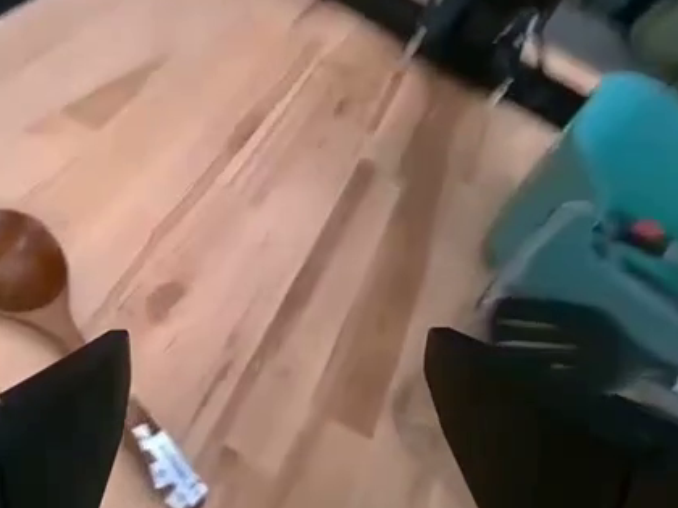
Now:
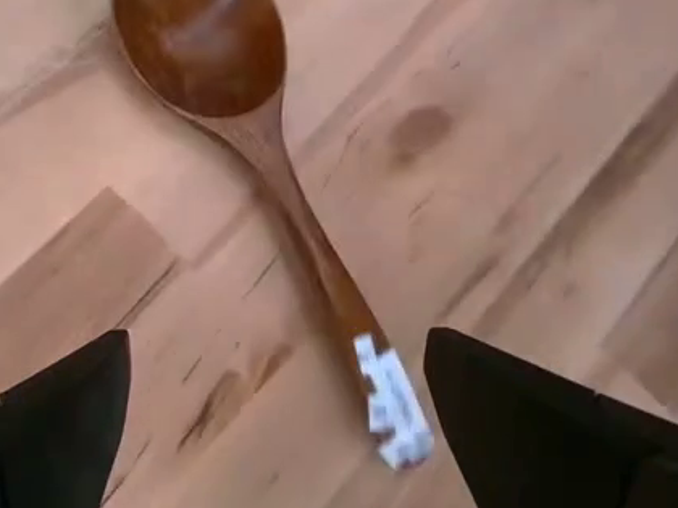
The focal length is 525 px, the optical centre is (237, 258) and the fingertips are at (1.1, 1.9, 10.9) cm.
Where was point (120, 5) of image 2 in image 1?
out of view
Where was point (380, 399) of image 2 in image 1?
[159, 465]
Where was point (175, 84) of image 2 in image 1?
out of view
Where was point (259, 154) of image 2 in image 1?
[57, 328]
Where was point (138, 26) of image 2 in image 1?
out of view
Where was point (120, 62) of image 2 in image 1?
out of view
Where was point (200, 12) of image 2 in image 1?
[6, 252]
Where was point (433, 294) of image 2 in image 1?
[192, 394]
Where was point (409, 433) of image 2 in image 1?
[185, 484]
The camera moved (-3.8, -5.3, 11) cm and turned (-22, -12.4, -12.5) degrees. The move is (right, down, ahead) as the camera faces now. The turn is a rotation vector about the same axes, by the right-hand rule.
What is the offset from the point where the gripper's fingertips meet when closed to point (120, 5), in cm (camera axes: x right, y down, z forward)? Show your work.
Same point in image 1: out of view, so can't triangulate
Depth by eye ~ 17.4 cm
Right of the camera = (x - centre x) * depth / focal length = (120 - 237) * 17.4 / 525 = -3.9 cm
Down from the camera = (y - centre y) * depth / focal length = (5 - 258) * 17.4 / 525 = -8.4 cm
Offset = (right, down, depth) - fingertips = (-3.9, -8.4, 17.4) - (1.1, 1.9, 10.9) = (-5.0, -10.3, 6.5) cm
Between the fingers? no
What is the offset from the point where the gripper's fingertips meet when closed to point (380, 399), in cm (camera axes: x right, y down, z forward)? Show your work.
Same point in image 1: (159, 465)
Lens distortion: small
Without the rotation = (159, 465) rotated by (22, 12.4, 12.5) degrees = (257, 245)
Shift in y = 245 - 399 = -154 px
Pixels from centre = 245 - 258 = -13 px
Depth = (focal length * move down - pixels from centre * move ahead) / shift = (525 * (-5.3) - (-13) * 11) / (-154) = (-2782.5 - (-143)) / (-154) = -2639.5 / (-154) = 17.1 cm
Right of the camera = (x - centre x) * depth / focal length = (380 - 237) * 17.1 / 525 = 4.7 cm
Down from the camera = (y - centre y) * depth / focal length = (399 - 258) * 17.1 / 525 = 4.6 cm
Offset = (right, down, depth) - fingertips = (4.7, 4.6, 17.1) - (1.1, 1.9, 10.9) = (3.6, 2.7, 6.2) cm
Between the fingers? no
